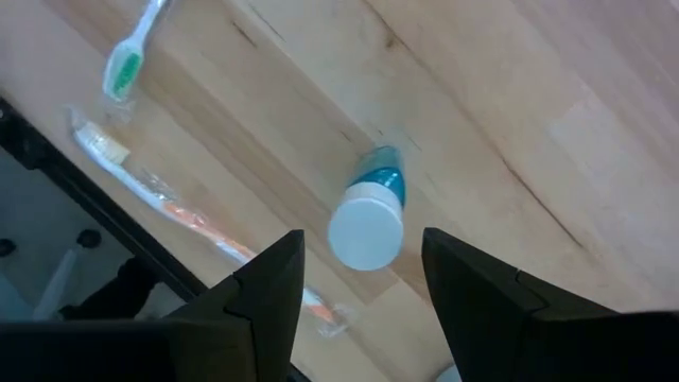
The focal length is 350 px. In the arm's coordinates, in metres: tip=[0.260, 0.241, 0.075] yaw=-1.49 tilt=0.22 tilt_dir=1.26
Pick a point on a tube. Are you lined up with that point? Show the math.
Tube: at (371, 218)
Where the gripper would land: (371, 246)
Error right in the image ≈ 0.001 m
Error up in the image ≈ 0.012 m
Image right, in the arm's axes = (cos(yaw), sin(yaw)) = (cos(-1.49), sin(-1.49)) = (0.081, -0.997)
Image up, in the arm's axes = (-sin(yaw), cos(yaw)) = (0.997, 0.081)
Move = error right × image right + error up × image up = 0.001 × (0.081, -0.997) + 0.012 × (0.997, 0.081) = (0.012, 0.000) m
New position = tip + move = (0.260, 0.241) + (0.012, 0.000) = (0.272, 0.241) m
Length of the move = √(0.012² + 0.000²) = 0.012 m
Lined up (within 0.02 m)? 0.012 < 0.02, so yes
